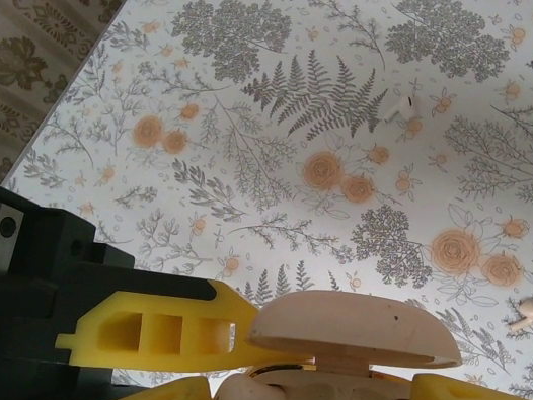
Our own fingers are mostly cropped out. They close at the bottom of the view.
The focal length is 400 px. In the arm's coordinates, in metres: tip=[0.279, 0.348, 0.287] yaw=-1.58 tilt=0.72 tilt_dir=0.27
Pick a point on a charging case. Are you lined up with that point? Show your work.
Charging case: at (345, 334)
Spot straight below the gripper: (315, 391)
Error right in the picture ≈ 0.010 m
Error up in the picture ≈ 0.014 m
Picture right, in the arm's axes = (cos(yaw), sin(yaw)) = (cos(-1.58), sin(-1.58)) = (-0.009, -1.000)
Picture up, in the arm's axes = (-sin(yaw), cos(yaw)) = (1.000, -0.009)
Move = error right * picture right + error up * picture up = 0.010 * (-0.009, -1.000) + 0.014 * (1.000, -0.009) = (0.014, -0.010) m
New position = tip + move = (0.279, 0.348) + (0.014, -0.010) = (0.293, 0.338) m
Length of the move = sqrt(0.014^2 + (-0.010)^2) = 0.017 m
Lined up (within 0.02 m)? 0.017 < 0.02, so yes
